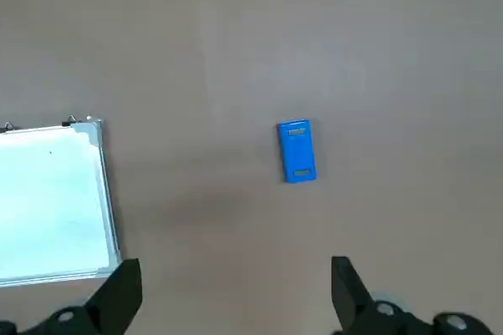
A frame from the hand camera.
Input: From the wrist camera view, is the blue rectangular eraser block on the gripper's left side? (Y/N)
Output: N.
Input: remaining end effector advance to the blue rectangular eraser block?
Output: Approx. 41.5 cm.
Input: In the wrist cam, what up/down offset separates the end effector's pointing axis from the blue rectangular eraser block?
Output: Up by 3.1 cm.
